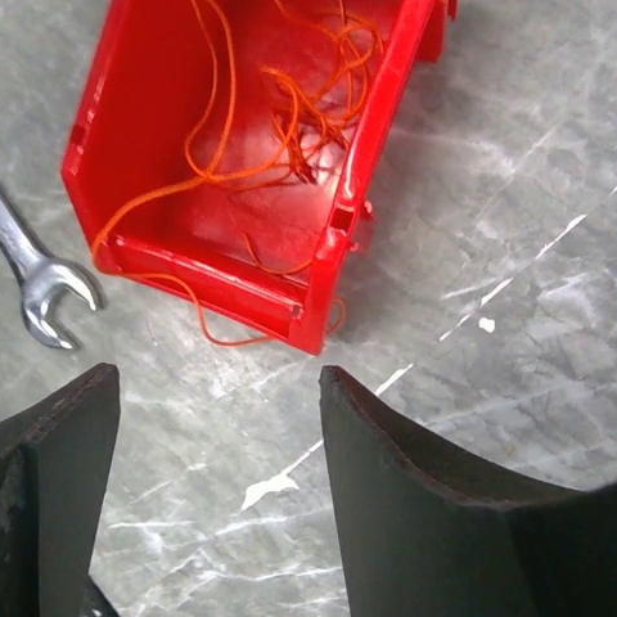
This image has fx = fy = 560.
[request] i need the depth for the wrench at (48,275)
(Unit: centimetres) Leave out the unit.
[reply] 31.6
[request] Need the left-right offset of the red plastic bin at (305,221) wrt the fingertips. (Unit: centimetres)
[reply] 3.9 right
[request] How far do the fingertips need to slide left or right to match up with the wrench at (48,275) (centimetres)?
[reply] 10.2 left
